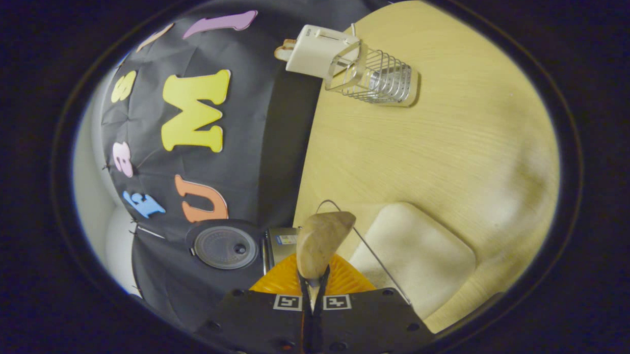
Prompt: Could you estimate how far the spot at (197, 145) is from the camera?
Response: 0.548 m

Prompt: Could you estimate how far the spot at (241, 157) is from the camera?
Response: 0.625 m

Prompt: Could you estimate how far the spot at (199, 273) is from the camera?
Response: 0.573 m

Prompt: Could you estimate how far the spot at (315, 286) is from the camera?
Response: 0.086 m

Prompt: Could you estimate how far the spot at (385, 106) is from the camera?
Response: 0.290 m

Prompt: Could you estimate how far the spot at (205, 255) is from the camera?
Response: 0.385 m

